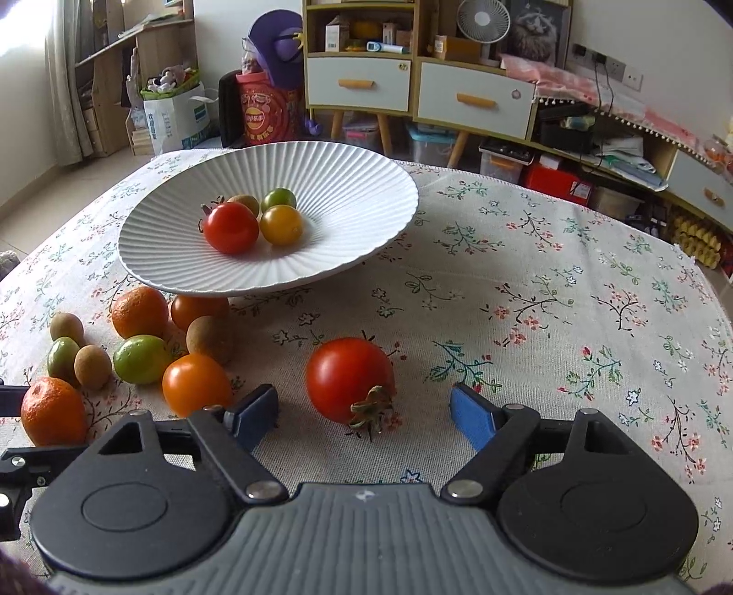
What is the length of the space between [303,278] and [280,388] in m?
0.055

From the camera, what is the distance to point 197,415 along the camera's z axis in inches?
3.38

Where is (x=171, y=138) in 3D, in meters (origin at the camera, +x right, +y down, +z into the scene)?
(-0.893, -0.802, 1.257)

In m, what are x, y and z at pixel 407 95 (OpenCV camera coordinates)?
(0.140, -0.689, 0.931)

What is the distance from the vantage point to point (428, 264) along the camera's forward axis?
0.232m

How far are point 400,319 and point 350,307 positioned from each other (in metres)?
0.030

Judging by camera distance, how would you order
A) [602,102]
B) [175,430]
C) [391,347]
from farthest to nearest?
[602,102]
[391,347]
[175,430]

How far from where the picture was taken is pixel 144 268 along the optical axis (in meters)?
0.164

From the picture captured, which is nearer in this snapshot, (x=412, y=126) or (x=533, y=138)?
(x=533, y=138)

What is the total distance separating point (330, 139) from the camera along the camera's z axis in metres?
1.207

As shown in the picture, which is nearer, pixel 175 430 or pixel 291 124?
pixel 175 430

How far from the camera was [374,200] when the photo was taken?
0.764 feet

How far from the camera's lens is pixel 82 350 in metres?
0.147

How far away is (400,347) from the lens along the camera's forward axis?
0.591 feet

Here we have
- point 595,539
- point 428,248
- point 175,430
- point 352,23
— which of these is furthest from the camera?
point 352,23

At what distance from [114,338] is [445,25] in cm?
121.9

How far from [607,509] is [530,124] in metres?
1.128

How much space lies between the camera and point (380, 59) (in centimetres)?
86.1

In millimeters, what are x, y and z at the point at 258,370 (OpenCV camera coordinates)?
(-54, 30, 167)

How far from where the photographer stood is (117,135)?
4.887ft

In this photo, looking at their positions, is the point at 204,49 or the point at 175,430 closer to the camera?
the point at 175,430

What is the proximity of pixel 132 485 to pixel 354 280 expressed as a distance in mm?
181

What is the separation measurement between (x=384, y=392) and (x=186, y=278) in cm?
12.0
